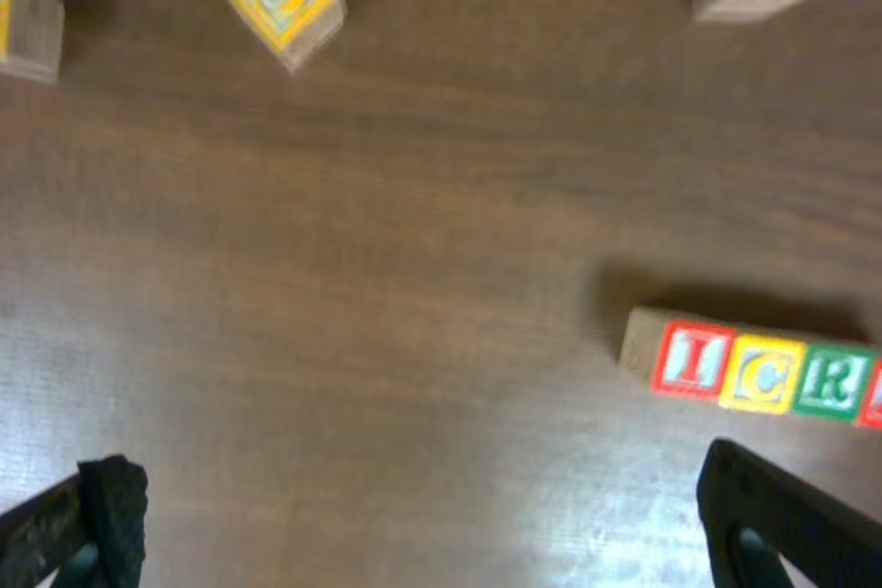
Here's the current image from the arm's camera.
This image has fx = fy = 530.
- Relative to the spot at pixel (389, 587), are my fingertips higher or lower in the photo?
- Higher
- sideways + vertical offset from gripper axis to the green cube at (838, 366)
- Right by 0.180 m, then down by 0.050 m
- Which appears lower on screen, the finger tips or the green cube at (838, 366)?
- The finger tips
